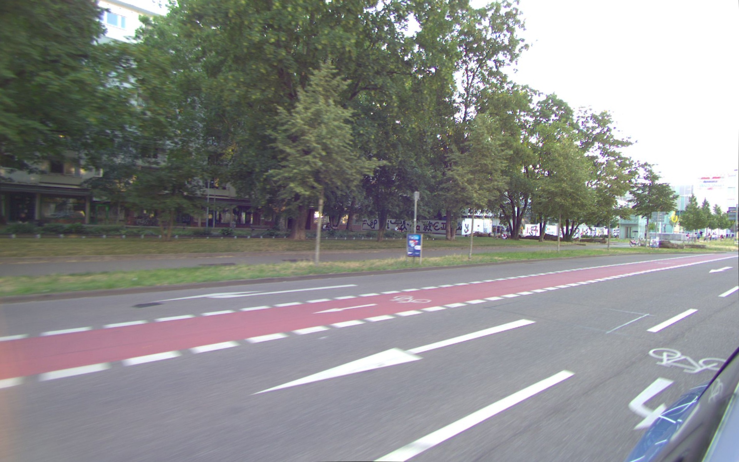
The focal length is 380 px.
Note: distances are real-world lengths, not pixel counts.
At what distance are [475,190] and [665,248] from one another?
25.1 meters

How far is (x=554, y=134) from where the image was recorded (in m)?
35.1

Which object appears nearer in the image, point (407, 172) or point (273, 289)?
point (273, 289)

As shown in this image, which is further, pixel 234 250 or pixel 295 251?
pixel 295 251

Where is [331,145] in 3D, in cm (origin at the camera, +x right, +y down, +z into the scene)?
(-109, -255, 1246)

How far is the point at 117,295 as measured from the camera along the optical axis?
821cm

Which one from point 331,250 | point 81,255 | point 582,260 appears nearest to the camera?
point 81,255

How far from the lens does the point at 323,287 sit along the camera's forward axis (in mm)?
9712

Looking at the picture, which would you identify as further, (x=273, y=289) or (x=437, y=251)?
(x=437, y=251)

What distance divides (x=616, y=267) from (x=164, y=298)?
17048mm

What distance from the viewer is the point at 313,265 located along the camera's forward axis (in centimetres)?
1361

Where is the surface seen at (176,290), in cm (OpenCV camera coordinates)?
(-437, 144, 885)

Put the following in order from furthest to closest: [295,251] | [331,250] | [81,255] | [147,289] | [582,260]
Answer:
[582,260]
[331,250]
[295,251]
[81,255]
[147,289]

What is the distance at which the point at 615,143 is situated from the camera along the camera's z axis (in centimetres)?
3772

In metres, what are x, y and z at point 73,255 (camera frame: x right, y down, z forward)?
(-9.58, 0.91, 12.59)

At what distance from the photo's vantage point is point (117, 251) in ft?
45.5

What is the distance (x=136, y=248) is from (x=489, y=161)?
15520 mm

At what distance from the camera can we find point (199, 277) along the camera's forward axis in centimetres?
997

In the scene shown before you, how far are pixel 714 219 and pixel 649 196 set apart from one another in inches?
1053

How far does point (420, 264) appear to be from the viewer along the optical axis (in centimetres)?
1498

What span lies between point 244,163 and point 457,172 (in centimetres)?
1064

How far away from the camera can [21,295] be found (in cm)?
749

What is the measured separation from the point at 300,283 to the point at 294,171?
13.8 ft
